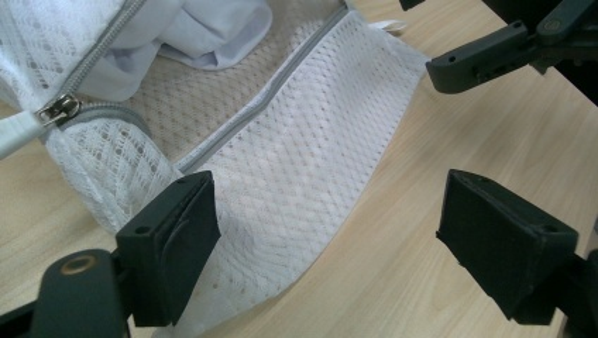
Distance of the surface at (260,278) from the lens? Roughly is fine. around 5 inches
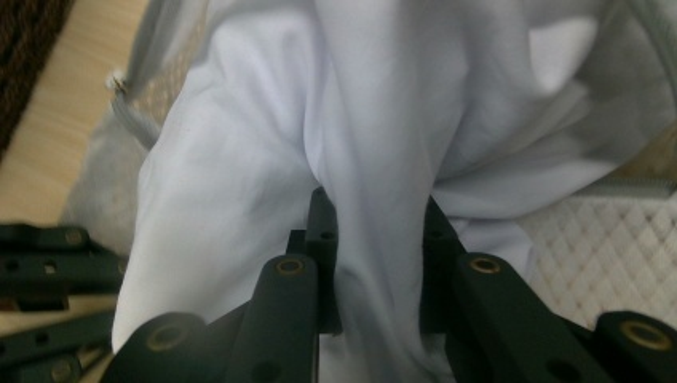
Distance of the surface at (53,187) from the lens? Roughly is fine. around 8 inches
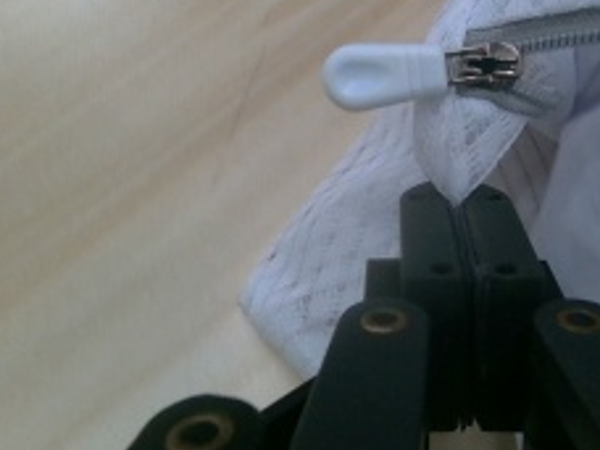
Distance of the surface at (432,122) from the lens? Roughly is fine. around 4 inches
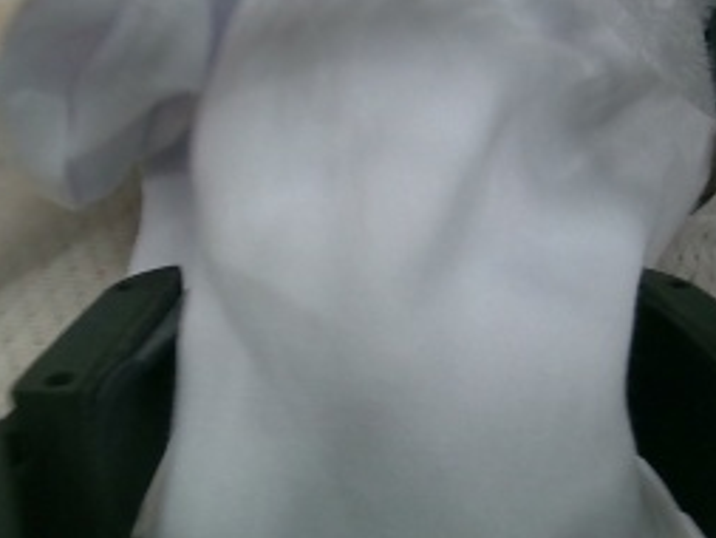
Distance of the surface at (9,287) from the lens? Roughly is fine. around 6 inches
